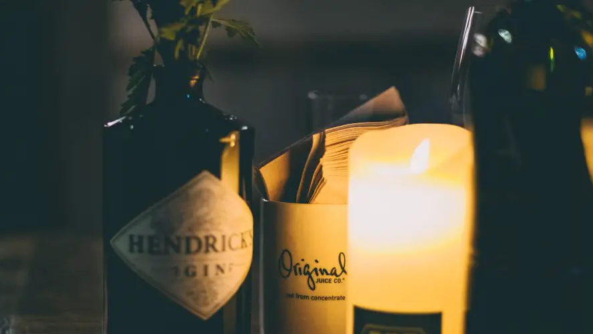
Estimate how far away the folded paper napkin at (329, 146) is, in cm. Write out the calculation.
Edges: (262, 197), (407, 113)
Actual size ~ 10.7 cm
Apparent size = sqrt((407 - 262)**2 + (197 - 113)**2) = 168 px
Focal length ~ 1510 px
Distance = focal length * actual size / apparent size = 1510 * 10.7 / 168 = 96.2 cm
